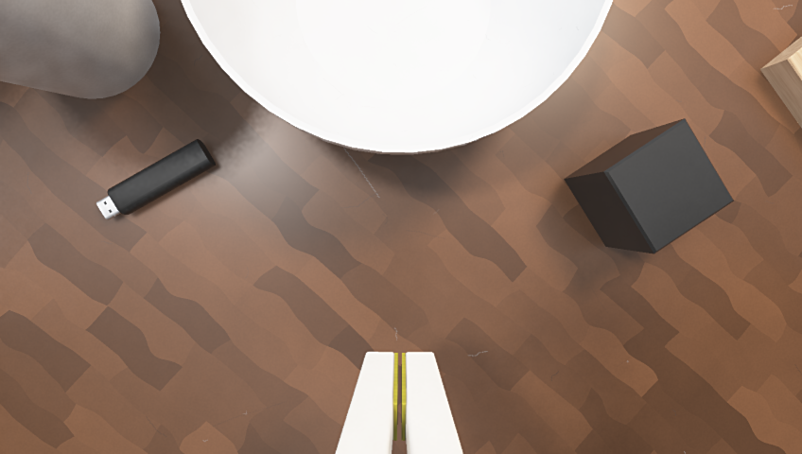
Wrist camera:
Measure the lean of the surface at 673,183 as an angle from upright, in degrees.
90°
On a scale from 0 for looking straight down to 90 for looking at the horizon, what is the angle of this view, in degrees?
3°
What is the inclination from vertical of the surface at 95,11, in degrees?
7°
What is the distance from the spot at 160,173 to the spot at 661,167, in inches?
7.4 in
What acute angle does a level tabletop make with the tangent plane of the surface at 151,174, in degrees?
2°
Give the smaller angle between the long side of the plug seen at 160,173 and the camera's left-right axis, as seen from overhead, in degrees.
30°
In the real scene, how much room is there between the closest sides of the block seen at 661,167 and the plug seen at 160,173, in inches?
5.7 in
